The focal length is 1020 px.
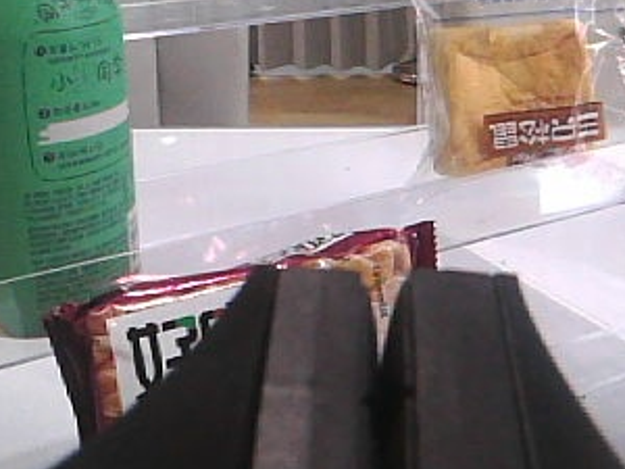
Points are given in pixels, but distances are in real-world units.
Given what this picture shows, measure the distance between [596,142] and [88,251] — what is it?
245mm

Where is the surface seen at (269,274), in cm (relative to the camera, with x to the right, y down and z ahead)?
(-0.5, 0.4, 11.5)

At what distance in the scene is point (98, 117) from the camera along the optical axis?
360 millimetres

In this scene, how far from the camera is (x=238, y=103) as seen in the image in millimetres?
1770

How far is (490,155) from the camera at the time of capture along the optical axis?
0.467 meters

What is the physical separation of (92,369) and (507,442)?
267 millimetres

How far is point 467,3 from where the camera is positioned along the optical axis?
18.13 inches

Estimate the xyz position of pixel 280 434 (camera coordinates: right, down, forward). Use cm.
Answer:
(-0.3, 1.6, 8.6)

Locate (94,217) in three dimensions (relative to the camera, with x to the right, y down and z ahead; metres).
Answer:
(-0.077, -0.006, 0.370)

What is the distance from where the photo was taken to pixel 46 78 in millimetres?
344

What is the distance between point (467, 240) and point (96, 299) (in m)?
0.169

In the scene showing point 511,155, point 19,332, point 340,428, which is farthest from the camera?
point 511,155

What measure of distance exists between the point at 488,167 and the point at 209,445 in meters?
0.397

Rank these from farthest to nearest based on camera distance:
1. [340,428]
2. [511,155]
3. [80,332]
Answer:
1. [511,155]
2. [80,332]
3. [340,428]

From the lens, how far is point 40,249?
364 mm

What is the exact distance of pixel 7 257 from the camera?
36.5cm

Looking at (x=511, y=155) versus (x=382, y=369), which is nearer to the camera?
(x=382, y=369)

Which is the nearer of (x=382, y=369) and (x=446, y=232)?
(x=382, y=369)

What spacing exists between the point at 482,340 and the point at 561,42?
1.292ft

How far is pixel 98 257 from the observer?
375 millimetres

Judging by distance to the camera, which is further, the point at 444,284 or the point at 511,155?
the point at 511,155

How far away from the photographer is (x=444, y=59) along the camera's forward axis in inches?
18.19

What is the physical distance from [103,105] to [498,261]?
0.366 metres
